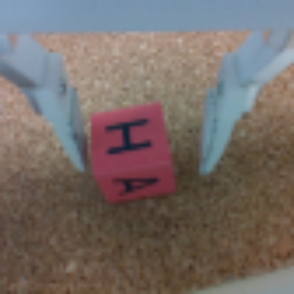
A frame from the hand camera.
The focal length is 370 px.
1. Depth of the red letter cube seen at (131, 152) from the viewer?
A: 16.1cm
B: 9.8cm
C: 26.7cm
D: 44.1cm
A
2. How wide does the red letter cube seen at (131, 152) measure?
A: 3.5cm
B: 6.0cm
A
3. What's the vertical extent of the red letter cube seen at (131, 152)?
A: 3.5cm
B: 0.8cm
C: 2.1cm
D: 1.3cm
A
